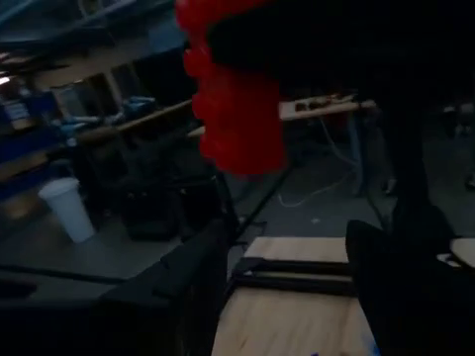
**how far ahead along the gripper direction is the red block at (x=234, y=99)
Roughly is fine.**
2 centimetres

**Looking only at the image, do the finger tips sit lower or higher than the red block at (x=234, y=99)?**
lower

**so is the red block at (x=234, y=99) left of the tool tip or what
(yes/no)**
yes

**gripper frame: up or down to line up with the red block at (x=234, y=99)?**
up

